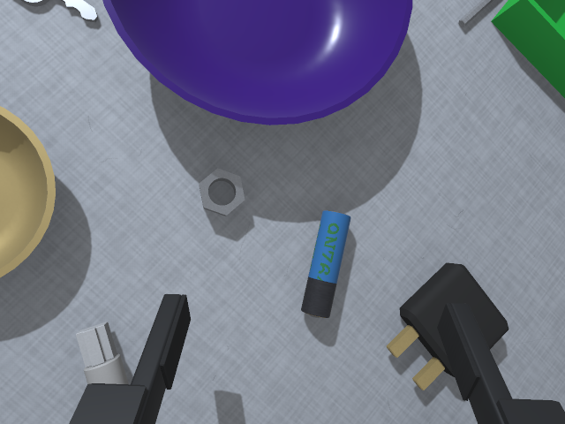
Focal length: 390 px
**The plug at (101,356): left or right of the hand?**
left

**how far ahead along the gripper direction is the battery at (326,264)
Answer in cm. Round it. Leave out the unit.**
4

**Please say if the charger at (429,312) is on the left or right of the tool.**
right

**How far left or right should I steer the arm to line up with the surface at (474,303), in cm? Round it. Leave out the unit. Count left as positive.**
-8

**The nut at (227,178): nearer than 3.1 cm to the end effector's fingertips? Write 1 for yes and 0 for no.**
0

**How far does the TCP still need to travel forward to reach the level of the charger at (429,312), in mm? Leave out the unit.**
32

